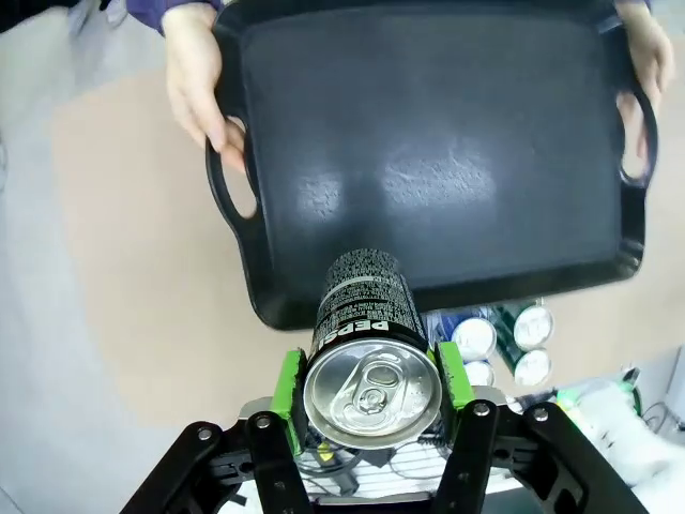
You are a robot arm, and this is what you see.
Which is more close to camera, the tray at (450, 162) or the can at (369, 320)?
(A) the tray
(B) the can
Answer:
(B)
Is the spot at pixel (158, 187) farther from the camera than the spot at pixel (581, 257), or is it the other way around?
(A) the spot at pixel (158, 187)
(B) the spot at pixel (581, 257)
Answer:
(A)
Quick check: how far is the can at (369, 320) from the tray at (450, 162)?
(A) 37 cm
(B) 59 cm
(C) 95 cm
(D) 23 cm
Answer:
(D)
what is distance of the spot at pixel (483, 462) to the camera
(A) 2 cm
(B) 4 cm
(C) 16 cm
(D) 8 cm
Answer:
(D)
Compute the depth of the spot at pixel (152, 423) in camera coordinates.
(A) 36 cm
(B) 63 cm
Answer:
(B)
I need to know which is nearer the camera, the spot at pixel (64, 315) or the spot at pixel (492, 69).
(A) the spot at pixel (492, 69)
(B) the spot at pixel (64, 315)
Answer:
(A)
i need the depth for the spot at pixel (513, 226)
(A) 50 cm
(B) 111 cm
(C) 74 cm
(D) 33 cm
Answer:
(D)
